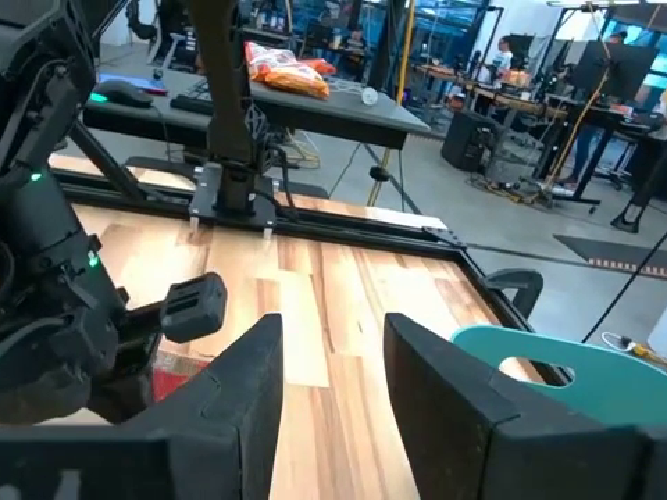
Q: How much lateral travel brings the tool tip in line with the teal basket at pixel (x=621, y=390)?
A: Taken left-right from the claw, the teal basket at pixel (x=621, y=390) is located 24.0 cm to the right.
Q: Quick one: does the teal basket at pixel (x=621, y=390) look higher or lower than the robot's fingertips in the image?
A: In the image, the teal basket at pixel (x=621, y=390) appears lower than the robot's fingertips.
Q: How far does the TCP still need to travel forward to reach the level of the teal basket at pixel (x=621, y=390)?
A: Looking down the gripper's axis, the fingertips are behind the teal basket at pixel (x=621, y=390) by 18.5 cm.
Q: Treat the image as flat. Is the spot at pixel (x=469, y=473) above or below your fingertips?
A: The spot at pixel (x=469, y=473) appears below the fingertips in the image.
